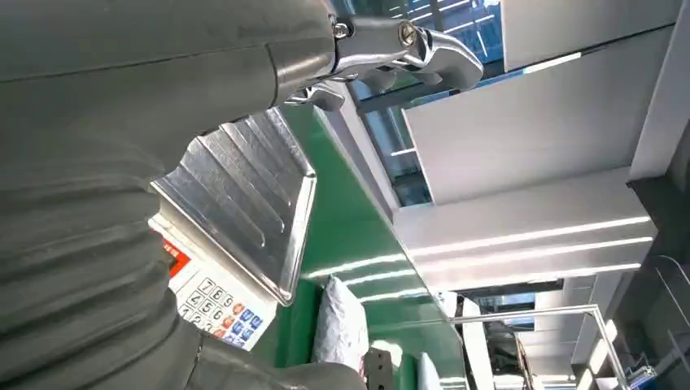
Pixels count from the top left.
Input: Give me the range from the camera to the surface at x=171, y=244. Round it.
Output: Looking through the camera, the surface at x=171, y=244 is about 0.28 meters away.
Input: Find the depth of the surface at x=316, y=340. Round it.
Output: The photo places the surface at x=316, y=340 at a depth of 0.49 meters.
